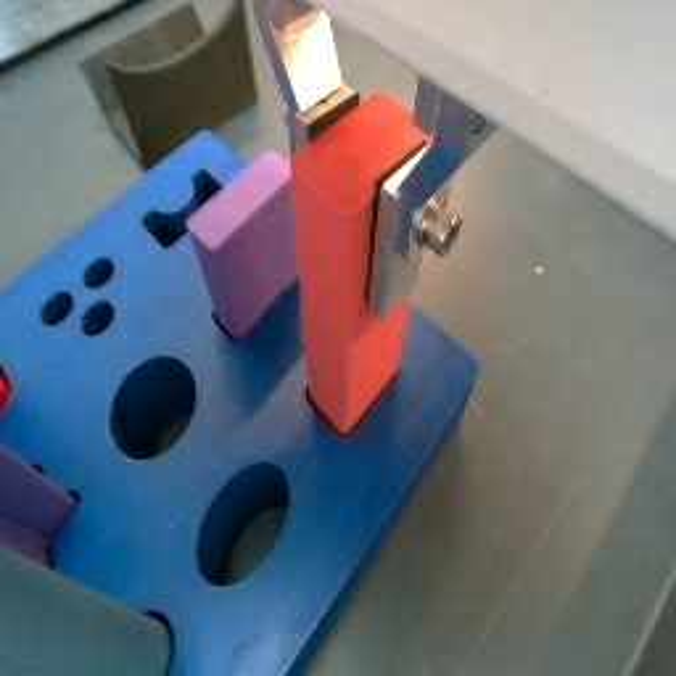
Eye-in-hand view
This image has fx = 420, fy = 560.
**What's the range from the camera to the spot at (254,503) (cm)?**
21.7 cm, roughly.

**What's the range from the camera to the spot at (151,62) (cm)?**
40.3 cm, roughly.

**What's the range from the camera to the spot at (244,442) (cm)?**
19.6 cm, roughly.

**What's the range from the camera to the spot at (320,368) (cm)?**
18.1 cm, roughly.

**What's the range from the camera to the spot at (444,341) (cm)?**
21.6 cm, roughly.

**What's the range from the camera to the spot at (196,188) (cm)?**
28.2 cm, roughly.

